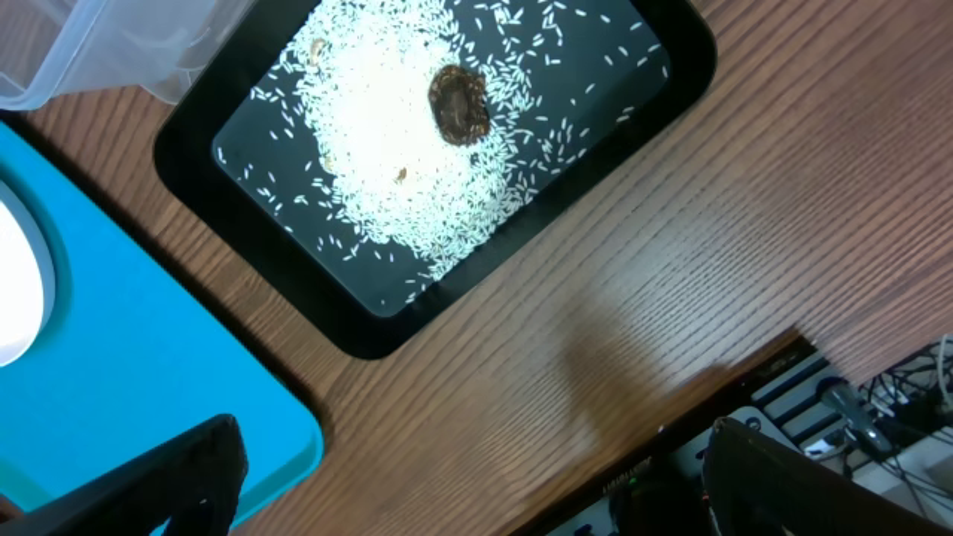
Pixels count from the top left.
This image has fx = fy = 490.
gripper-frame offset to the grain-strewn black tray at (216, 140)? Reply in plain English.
Go 16.6 cm to the left, 1.6 cm up and 24.2 cm forward.
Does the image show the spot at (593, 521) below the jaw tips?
Yes.
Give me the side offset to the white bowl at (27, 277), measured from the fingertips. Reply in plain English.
Roughly 32.7 cm to the left for the white bowl at (27, 277).
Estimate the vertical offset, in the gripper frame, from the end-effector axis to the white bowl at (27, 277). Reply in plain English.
For the arm to point straight at the white bowl at (27, 277), its up/down shift in the end effector's frame is 8.2 cm down.
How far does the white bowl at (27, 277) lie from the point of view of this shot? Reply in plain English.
Estimated at 35.0 cm.
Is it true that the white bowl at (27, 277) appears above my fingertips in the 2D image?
Yes.
